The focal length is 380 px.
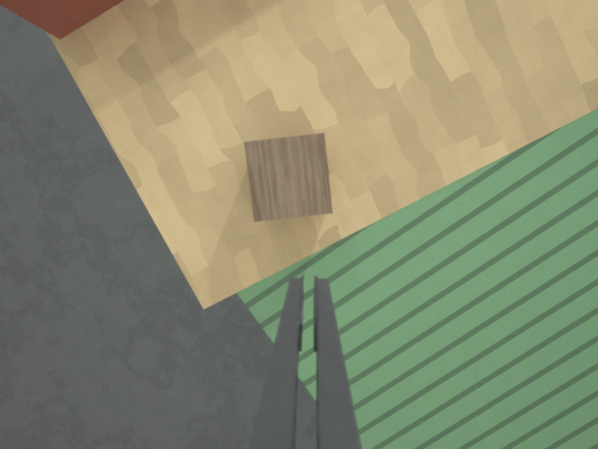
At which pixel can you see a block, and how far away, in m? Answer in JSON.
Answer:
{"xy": [289, 177], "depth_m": 0.193}

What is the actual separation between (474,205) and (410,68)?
92 mm

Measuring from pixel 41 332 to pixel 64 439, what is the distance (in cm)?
27.8

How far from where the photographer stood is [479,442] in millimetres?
251

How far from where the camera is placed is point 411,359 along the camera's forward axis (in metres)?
0.246

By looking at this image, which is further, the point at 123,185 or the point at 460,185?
the point at 123,185

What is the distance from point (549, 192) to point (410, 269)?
9.7 cm

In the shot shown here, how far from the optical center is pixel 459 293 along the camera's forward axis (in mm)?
240

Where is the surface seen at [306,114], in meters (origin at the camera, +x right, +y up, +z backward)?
(0.005, 0.067, -0.229)

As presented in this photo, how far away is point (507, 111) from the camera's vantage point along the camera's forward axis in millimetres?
227

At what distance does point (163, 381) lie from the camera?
915mm

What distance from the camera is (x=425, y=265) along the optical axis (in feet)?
0.782

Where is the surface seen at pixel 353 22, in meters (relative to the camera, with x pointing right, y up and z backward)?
(0.032, 0.119, -0.222)

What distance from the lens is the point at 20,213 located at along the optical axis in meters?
0.874

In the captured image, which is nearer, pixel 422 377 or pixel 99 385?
pixel 422 377

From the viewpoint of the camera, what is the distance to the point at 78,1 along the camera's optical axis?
0.206 meters

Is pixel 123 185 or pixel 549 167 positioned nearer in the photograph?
pixel 549 167

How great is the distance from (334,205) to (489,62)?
12.5 centimetres
